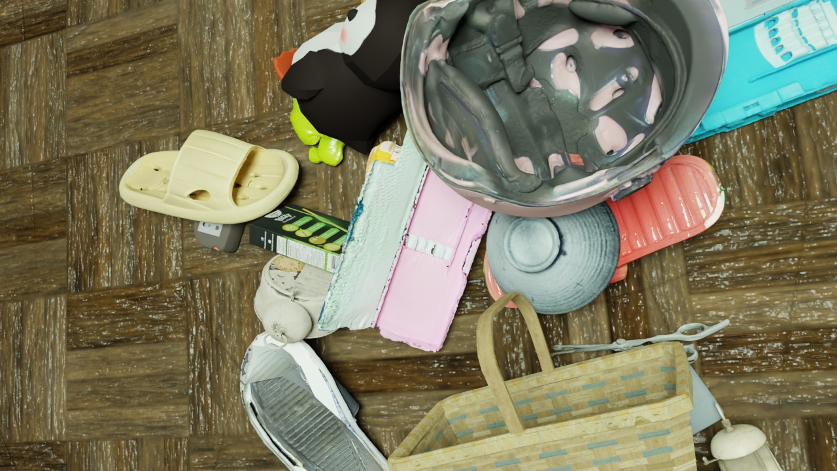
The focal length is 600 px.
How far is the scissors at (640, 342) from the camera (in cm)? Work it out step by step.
Opposite edges: (554, 345), (718, 331)
Real size across the line of sight ≈ 16.4 cm
Size in pixels = √((718 - 554)² + (345 - 331)²) = 165 px
Depth = focal length × real size / size in pixels = 600 × 16.4 / 165 = 59.6 cm
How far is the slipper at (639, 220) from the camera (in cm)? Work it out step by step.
Opposite edges: (494, 299), (720, 180)
Real size across the line of sight ≈ 25.7 cm
Size in pixels = √((720 - 494)² + (299 - 180)²) = 255 px
Depth = focal length × real size / size in pixels = 600 × 25.7 / 255 = 60.5 cm
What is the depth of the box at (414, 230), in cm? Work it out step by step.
Opposite edges: (410, 134), (350, 329)
Real size across the line of sight ≈ 21.1 cm
Size in pixels = √((410 - 350)² + (329 - 134)²) = 204 px
Depth = focal length × real size / size in pixels = 600 × 21.1 / 204 = 62.1 cm
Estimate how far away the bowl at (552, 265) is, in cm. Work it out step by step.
Opposite edges: (486, 255), (619, 255)
Real size across the line of sight ≈ 12.7 cm
Size in pixels = 619 - 486 = 133 px
Depth = focal length × real size / size in pixels = 600 × 12.7 / 133 = 57.3 cm
